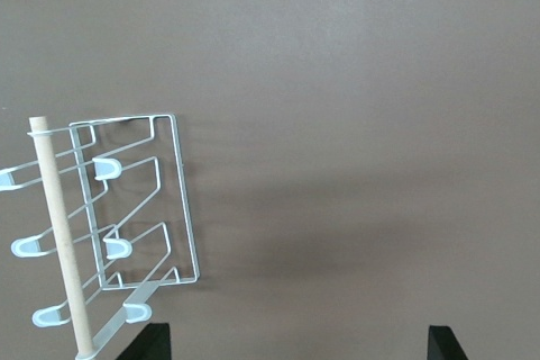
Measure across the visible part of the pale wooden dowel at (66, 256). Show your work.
Physical span ~ 23.3 cm
Opposite edges: (37, 117), (88, 355)
Span in pixels = sqrt((88 - 37)**2 + (355 - 117)**2) = 243 px
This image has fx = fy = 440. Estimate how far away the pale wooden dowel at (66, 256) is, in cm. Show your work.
Depth = focal length * physical span / span in pixels = 440 * 23.3 / 243 = 42.2 cm
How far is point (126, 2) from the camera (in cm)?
52.8
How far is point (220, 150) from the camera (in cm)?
56.5
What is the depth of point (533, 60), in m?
0.547
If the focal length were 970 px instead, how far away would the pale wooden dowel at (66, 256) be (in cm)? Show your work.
Depth = focal length * physical span / span in pixels = 970 * 23.3 / 243 = 93.0 cm
